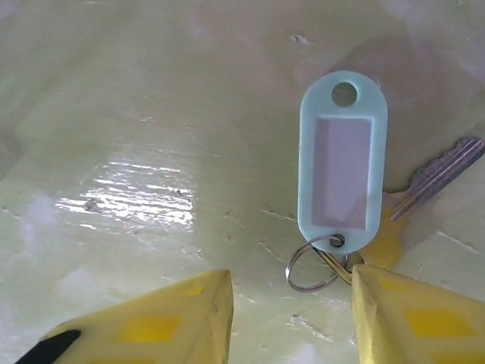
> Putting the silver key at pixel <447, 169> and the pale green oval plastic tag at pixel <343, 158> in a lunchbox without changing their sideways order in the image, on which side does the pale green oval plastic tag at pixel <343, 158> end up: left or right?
left
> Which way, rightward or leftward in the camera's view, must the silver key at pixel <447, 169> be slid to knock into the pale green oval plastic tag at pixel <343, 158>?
leftward
